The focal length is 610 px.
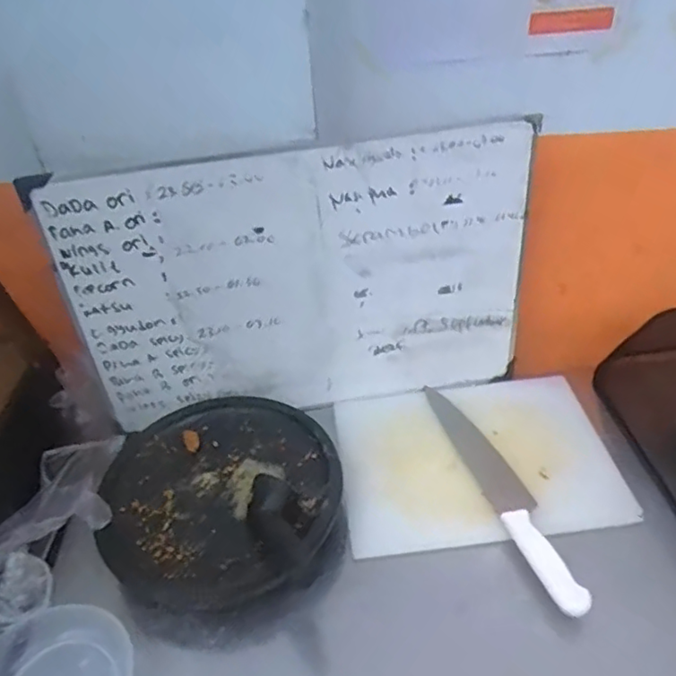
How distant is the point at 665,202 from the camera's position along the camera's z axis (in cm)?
90.5

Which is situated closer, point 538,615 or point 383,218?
point 538,615

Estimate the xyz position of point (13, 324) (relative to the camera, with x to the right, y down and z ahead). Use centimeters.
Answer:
(-53.2, -2.3, 99.5)

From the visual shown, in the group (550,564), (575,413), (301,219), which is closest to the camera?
(550,564)

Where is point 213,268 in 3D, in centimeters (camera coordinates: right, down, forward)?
(-15.8, -8.8, 77.0)

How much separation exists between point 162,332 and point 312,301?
205 millimetres

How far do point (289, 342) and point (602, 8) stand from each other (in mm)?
552

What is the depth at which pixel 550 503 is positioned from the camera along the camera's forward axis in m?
0.736

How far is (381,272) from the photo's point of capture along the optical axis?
81.0 centimetres

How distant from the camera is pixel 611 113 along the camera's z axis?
81.5 cm

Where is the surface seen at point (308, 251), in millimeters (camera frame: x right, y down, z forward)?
(-37, -111, 778)

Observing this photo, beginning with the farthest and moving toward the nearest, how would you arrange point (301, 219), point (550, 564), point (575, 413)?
point (575, 413)
point (301, 219)
point (550, 564)

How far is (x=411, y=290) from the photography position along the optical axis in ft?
2.731

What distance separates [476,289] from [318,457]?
31.7 cm

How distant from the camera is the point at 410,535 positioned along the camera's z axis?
720mm

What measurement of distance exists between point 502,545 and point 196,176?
0.553 meters

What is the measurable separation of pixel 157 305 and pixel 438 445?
0.419 m

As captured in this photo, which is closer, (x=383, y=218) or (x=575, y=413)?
(x=383, y=218)

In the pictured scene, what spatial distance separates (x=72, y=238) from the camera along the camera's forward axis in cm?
71.6

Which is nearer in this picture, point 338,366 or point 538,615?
point 538,615

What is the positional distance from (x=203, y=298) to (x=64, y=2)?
13.99 inches

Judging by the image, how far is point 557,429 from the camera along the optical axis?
832 millimetres

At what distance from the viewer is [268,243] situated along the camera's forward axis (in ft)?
2.502
